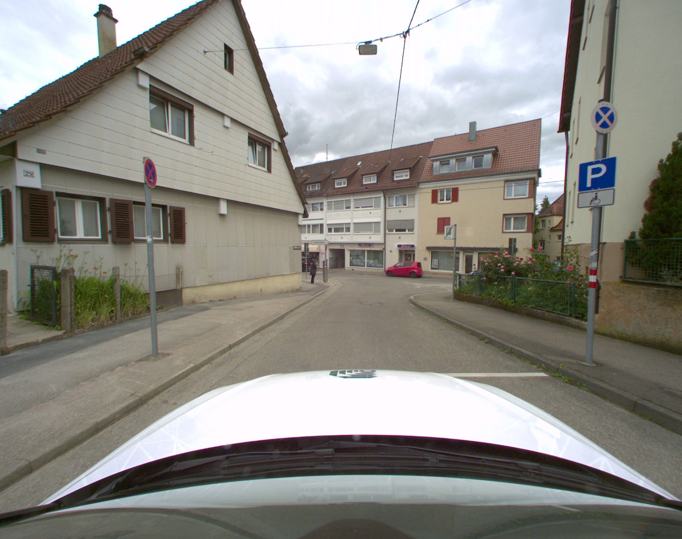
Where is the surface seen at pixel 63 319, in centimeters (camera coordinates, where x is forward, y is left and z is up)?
(529, 497, -89)

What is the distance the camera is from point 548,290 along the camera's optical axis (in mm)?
7590

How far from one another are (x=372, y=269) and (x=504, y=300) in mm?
24511

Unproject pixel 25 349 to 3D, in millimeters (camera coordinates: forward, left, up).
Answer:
(4554, 4844, -1205)

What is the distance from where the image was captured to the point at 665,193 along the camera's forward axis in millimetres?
4500

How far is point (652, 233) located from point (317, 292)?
12.0 m

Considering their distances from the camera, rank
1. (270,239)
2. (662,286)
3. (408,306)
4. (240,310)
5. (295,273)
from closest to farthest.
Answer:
(662,286) < (240,310) < (408,306) < (270,239) < (295,273)

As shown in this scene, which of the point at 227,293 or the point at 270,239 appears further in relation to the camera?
the point at 270,239

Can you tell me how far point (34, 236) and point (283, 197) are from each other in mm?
7843

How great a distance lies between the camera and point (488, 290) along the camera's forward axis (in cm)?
989

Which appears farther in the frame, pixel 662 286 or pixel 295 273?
pixel 295 273

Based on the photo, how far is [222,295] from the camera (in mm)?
10086

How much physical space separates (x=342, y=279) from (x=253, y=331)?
19.5 m

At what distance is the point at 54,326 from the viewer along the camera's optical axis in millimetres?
5355

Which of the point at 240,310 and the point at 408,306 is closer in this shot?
the point at 240,310

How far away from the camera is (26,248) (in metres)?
5.89

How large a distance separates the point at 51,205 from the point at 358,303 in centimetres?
907

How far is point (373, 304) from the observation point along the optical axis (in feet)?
37.5

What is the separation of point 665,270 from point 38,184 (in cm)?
1158

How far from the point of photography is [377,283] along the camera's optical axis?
21514 mm

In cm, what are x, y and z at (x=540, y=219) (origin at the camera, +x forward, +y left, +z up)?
(3867, -2786, 688)

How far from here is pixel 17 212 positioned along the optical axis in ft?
19.0

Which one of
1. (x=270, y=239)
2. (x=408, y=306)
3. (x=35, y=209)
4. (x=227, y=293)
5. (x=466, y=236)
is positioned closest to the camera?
(x=35, y=209)
